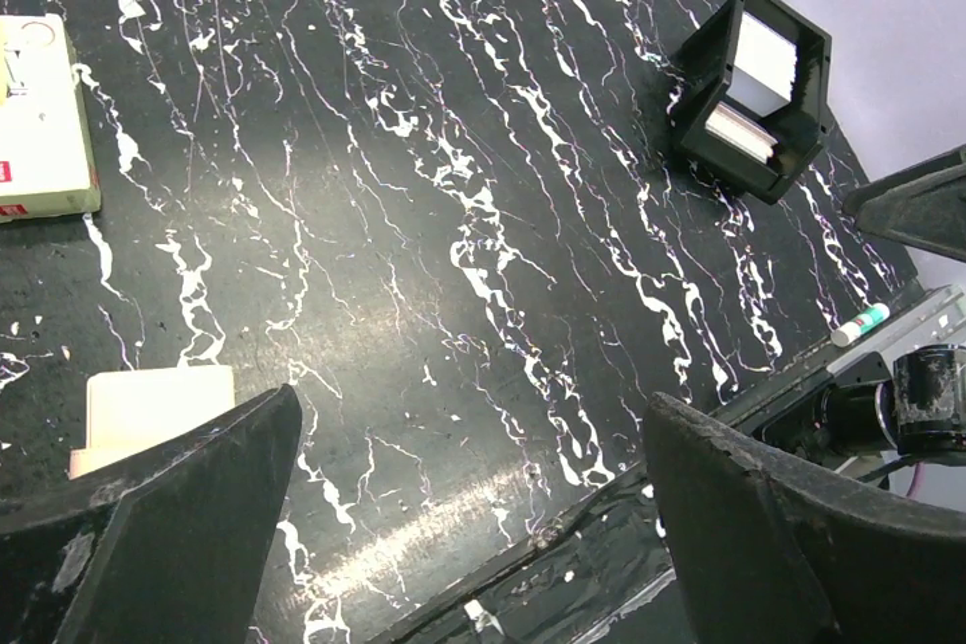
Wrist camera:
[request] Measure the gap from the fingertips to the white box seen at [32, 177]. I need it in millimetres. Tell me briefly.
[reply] About 306mm from the white box seen at [32, 177].
